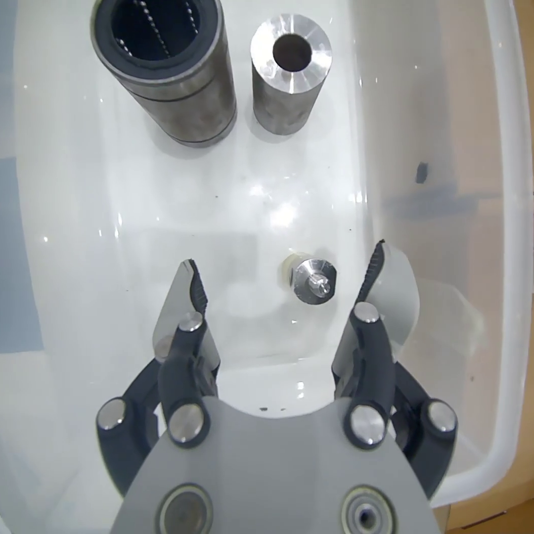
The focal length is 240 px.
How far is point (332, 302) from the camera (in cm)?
17.8
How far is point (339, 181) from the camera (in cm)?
17.0
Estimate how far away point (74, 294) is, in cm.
15.5
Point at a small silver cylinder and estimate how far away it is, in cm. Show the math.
Pixel: (290, 47)
Endpoints: (252, 76), (327, 72)
Size in the image = √((327 - 252)² + (76 - 72)²) = 75 px
Physical size ≈ 3.6 cm
Distance from the camera = focal length × physical size / size in the image = 240 × 3.6 / 75 = 11.5 cm
